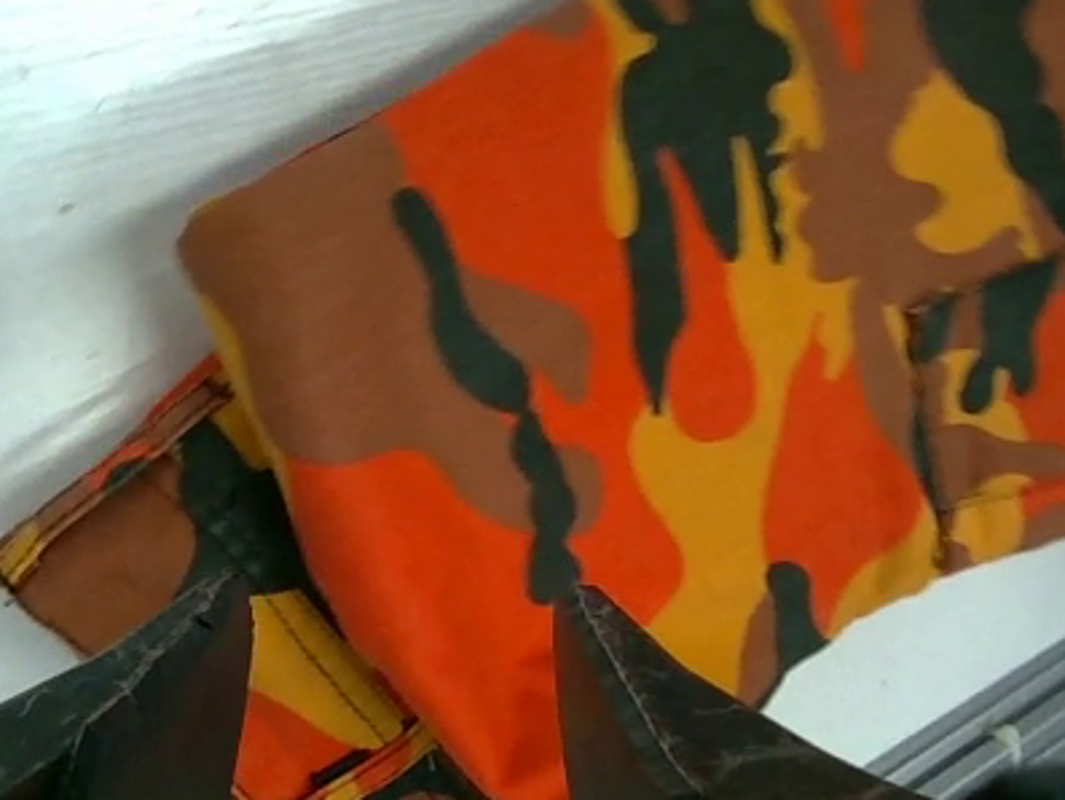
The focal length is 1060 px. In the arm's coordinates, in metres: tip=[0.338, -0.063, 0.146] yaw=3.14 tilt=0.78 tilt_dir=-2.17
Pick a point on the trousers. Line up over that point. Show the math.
Trousers: at (779, 240)
Going straight down, the gripper lands at: (199, 459)
Gap right in the picture ≈ 0.164 m
Gap up in the picture ≈ 0.044 m
Picture right, in the arm's axes = (cos(yaw), sin(yaw)) = (cos(3.14), sin(3.14)) = (-1.000, 0.002)
Picture up, in the arm's axes = (-sin(yaw), cos(yaw)) = (-0.002, -1.000)
Move = gap right · picture right + gap up · picture up = 0.164 · (-1.000, 0.002) + 0.044 · (-0.002, -1.000) = (-0.164, -0.044) m
New position = tip + move = (0.338, -0.063) + (-0.164, -0.044) = (0.174, -0.107) m
Distance to move = √((-0.164)² + (-0.044)²) = 0.170 m
Already lined up (within 0.02 m)? 0.170 ≥ 0.02, so no
